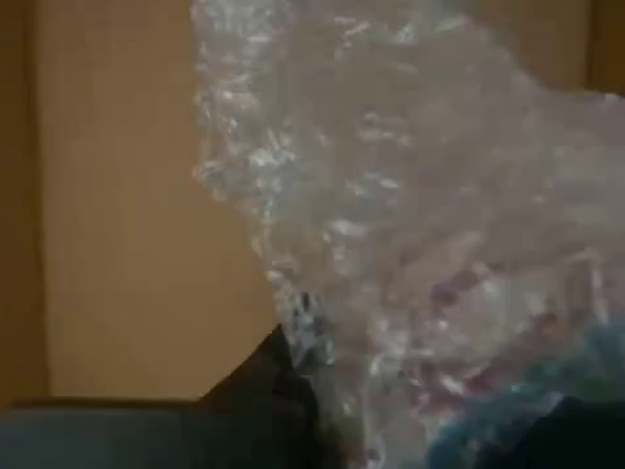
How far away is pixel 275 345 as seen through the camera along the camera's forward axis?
0.075m

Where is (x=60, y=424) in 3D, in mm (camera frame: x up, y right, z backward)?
(-15, -21, -33)

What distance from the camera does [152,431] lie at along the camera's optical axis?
0.111 ft

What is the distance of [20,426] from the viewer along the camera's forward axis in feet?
0.109

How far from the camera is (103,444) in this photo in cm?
3.4

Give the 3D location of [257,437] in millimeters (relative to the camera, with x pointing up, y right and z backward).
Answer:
(-17, -5, -34)

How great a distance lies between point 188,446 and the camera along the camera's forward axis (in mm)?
34

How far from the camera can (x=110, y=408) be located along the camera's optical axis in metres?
0.033

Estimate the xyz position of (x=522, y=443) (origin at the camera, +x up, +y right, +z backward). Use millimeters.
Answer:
(-19, 19, -40)

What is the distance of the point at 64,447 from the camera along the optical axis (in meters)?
0.034

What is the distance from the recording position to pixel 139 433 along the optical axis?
0.034 m

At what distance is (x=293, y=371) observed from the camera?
0.066m
